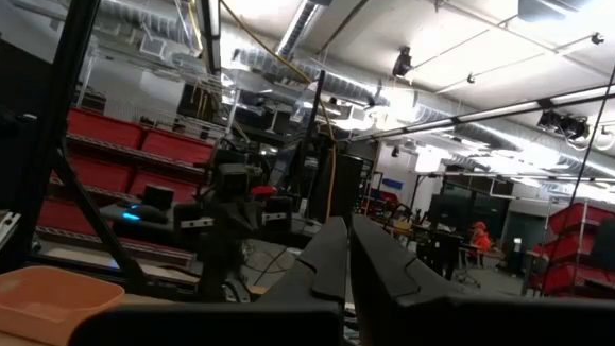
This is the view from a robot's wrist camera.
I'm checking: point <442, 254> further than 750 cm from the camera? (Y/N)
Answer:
N
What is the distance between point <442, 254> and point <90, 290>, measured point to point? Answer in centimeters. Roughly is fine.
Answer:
roughly 445 cm
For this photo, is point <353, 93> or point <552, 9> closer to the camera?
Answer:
point <552, 9>
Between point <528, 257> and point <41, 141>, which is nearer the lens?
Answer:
point <41, 141>
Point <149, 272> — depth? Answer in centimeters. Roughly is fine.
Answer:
roughly 78 cm
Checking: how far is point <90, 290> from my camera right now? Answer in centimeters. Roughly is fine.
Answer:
roughly 54 cm
